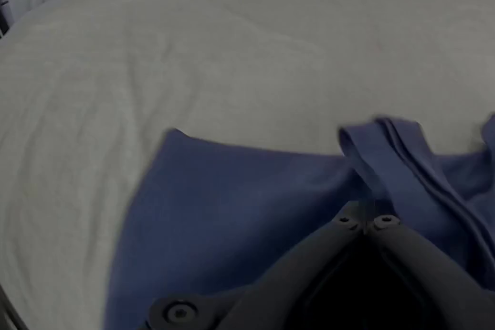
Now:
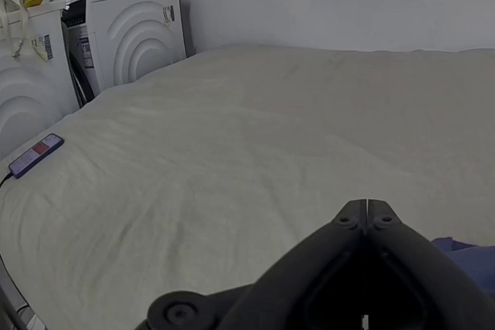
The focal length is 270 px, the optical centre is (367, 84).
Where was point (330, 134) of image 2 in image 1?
[211, 7]
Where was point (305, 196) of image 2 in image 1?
[162, 65]
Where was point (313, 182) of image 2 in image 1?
[175, 50]
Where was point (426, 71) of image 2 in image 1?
out of view
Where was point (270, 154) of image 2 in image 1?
[143, 32]
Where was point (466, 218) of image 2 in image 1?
[346, 82]
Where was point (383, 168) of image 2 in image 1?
[256, 32]
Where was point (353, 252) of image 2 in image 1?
on the gripper
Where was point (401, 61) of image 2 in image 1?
out of view
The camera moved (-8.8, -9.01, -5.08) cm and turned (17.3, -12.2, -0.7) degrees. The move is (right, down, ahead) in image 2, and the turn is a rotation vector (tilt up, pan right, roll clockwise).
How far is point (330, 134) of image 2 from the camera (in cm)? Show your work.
Match in image 1: (211, 7)
Lens distortion: too large to triangulate
Estimated depth ≈ 47.0 cm
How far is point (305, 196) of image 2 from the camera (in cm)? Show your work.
Match in image 1: (162, 65)
Lens distortion: too large to triangulate
Estimated depth ≈ 32.8 cm
